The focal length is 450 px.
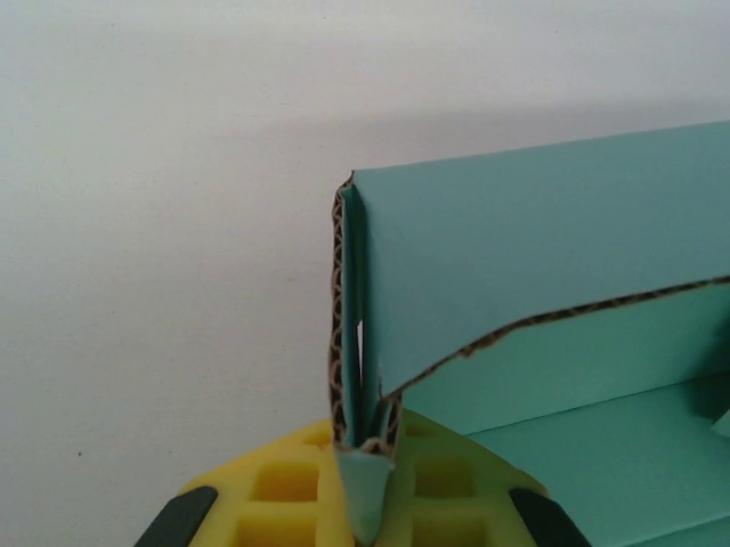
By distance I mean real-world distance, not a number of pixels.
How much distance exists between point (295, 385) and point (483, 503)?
0.296 feet

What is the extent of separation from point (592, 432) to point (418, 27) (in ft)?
0.568

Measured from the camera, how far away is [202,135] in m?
0.167

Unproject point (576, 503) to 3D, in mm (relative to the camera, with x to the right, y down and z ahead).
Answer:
(64, 69, 132)

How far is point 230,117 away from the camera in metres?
0.171

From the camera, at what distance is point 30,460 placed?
128mm

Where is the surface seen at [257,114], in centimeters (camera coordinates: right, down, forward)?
(-4.0, -6.1, 17.2)

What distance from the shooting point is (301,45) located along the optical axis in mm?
185

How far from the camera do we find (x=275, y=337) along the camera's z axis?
146 mm

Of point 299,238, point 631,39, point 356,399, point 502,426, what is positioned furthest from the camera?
point 631,39

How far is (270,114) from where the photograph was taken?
0.173 m

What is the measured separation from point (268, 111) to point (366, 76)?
0.043m

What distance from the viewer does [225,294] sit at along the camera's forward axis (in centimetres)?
14.9

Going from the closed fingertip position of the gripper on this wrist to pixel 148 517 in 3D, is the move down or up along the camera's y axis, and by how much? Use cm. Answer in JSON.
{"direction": "down", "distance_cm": 3.5}

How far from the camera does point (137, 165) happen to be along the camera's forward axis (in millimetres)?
161

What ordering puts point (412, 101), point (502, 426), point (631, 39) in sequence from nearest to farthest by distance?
point (502, 426), point (412, 101), point (631, 39)

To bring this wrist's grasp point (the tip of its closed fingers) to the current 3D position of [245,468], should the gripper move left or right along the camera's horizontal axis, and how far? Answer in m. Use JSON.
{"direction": "left", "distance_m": 0.020}

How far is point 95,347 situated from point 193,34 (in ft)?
0.423

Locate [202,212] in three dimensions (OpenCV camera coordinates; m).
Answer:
(-0.056, -0.022, 0.157)

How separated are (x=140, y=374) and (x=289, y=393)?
4.6cm

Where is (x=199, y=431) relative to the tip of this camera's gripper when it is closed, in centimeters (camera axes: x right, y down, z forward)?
(-5.1, 1.3, 4.2)

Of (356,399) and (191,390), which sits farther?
(191,390)

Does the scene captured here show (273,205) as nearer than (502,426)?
No

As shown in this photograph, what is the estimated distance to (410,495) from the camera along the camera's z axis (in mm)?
63

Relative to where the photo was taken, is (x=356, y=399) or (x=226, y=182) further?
(x=226, y=182)

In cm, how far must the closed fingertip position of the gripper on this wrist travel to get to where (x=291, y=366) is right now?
5.6
